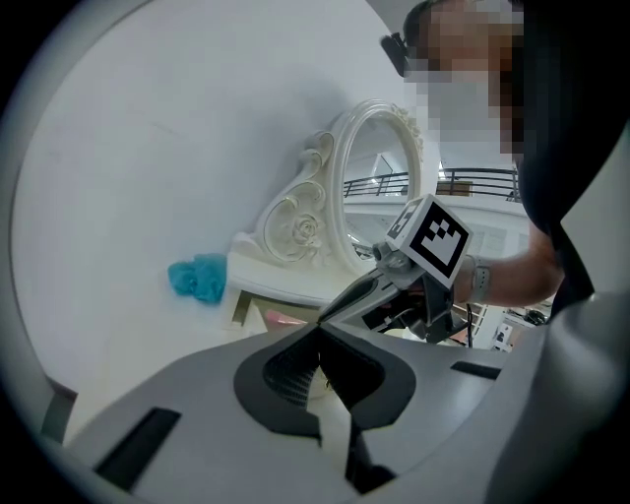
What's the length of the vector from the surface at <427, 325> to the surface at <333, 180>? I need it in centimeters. 32.0
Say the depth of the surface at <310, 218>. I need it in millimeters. 319
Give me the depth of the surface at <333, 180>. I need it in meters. 0.321
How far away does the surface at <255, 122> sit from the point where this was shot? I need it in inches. 9.7
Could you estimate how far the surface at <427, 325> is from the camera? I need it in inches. 4.6
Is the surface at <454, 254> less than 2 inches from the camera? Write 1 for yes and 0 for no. 0
